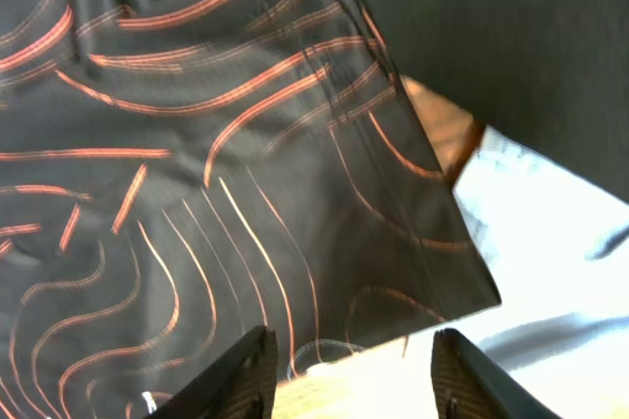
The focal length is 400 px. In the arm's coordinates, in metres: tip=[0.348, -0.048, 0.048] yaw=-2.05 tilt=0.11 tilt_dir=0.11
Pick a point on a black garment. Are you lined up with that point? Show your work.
Black garment: at (598, 67)
Spot straight below the gripper: (363, 246)
Error right in the picture ≈ 0.067 m
Error up in the picture ≈ 0.063 m
Picture right, in the arm's axes = (cos(yaw), sin(yaw)) = (cos(-2.05), sin(-2.05)) = (-0.461, -0.887)
Picture up, in the arm's axes = (-sin(yaw), cos(yaw)) = (0.887, -0.461)
Move = error right × picture right + error up × picture up = 0.067 × (-0.461, -0.887) + 0.063 × (0.887, -0.461) = (0.025, -0.088) m
Target = tip + move = (0.348, -0.048) + (0.025, -0.088) = (0.373, -0.136) m
Length of the move = √(0.025² + (-0.088)²) = 0.091 m
Lined up (within 0.02 m)? 0.091 ≥ 0.02, so no
